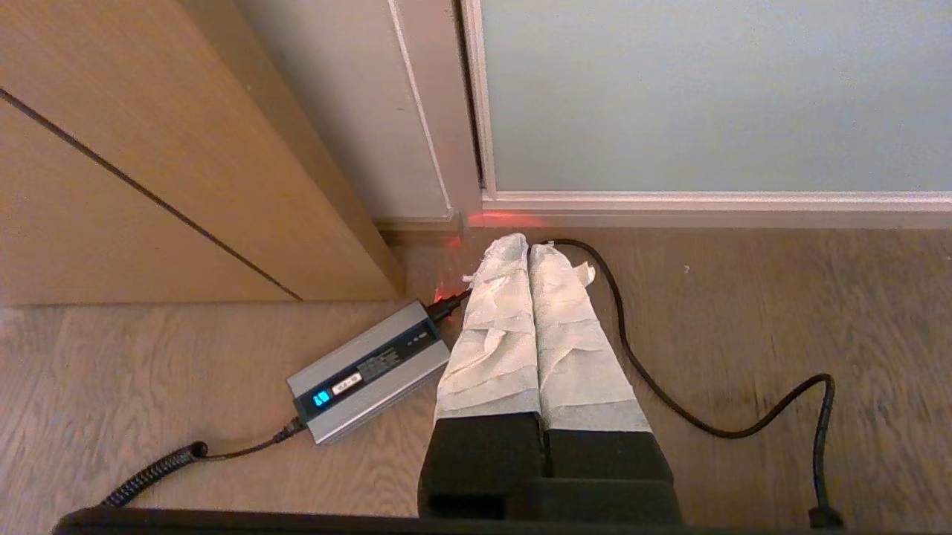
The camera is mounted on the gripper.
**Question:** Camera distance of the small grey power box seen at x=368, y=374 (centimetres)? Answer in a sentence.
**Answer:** The small grey power box seen at x=368, y=374 lies at roughly 67.1 cm from the camera.

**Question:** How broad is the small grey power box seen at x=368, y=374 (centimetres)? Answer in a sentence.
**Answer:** The small grey power box seen at x=368, y=374 is approximately 10.6 cm in width.

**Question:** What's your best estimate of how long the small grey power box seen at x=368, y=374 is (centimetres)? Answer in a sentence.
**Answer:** Along its longest axis, the small grey power box seen at x=368, y=374 measures 22.1 cm.

